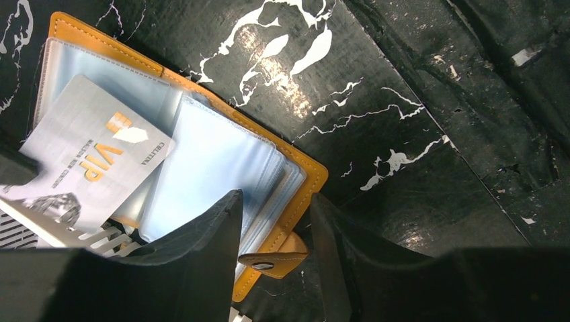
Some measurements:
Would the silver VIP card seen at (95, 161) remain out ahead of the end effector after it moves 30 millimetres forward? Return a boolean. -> False
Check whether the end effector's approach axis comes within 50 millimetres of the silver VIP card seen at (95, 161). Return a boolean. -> False
